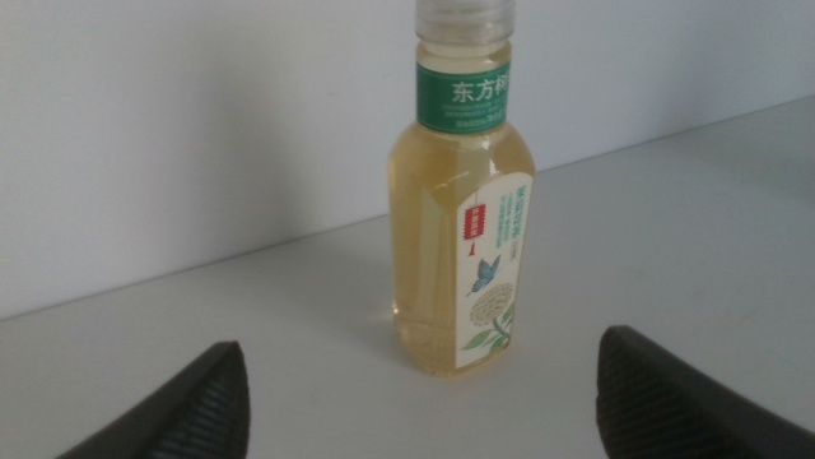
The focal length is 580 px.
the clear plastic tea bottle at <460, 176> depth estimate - 25.6 cm
